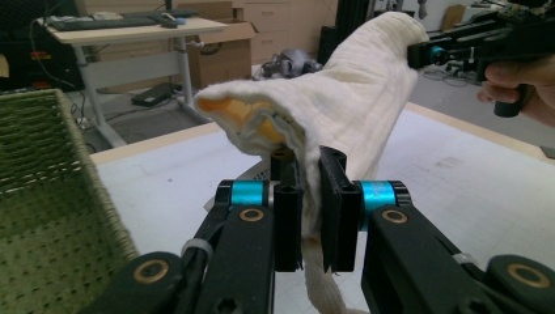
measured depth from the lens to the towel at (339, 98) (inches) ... 7.3
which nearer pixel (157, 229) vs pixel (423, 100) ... pixel (157, 229)
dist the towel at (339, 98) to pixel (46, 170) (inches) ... 14.7
